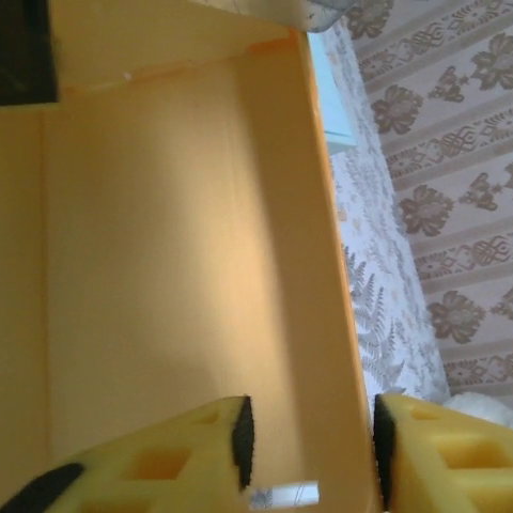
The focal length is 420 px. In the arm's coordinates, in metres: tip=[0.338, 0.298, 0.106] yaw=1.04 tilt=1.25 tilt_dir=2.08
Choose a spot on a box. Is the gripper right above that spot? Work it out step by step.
Box: at (153, 262)
Going straight down, the gripper lands at: (105, 439)
Offset right in the picture ~ -0.017 m, after correcting for the viewing angle (in raw pixels, the point is right of the landing spot)
Offset up in the picture ~ 0.045 m
Picture right, in the arm's axes = (cos(yaw), sin(yaw)) = (cos(1.04), sin(1.04)) = (0.506, 0.862)
Picture up, in the arm's axes = (-sin(yaw), cos(yaw)) = (-0.862, 0.506)
Move = offset right * picture right + offset up * picture up = -0.017 * (0.506, 0.862) + 0.045 * (-0.862, 0.506) = (-0.047, 0.008) m
Goal = tip + move = (0.338, 0.298) + (-0.047, 0.008) = (0.291, 0.306) m
Distance to move = sqrt((-0.047)**2 + 0.008**2) = 0.048 m
Lined up (within 0.02 m)? 0.048 >= 0.02, so no
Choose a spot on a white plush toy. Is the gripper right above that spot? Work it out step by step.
White plush toy: at (476, 405)
Going straight down, the gripper lands at: (105, 439)
Offset right in the picture ~ 0.341 m
Offset up in the picture ~ 0.054 m
Picture right, in the arm's axes = (cos(yaw), sin(yaw)) = (cos(1.04), sin(1.04)) = (0.506, 0.862)
Picture up, in the arm's axes = (-sin(yaw), cos(yaw)) = (-0.862, 0.506)
Move = offset right * picture right + offset up * picture up = 0.341 * (0.506, 0.862) + 0.054 * (-0.862, 0.506) = (0.126, 0.321) m
Goal = tip + move = (0.338, 0.298) + (0.126, 0.321) = (0.464, 0.619) m
Distance to move = sqrt(0.126**2 + 0.321**2) = 0.345 m
Lined up (within 0.02 m)? 0.345 >= 0.02, so no
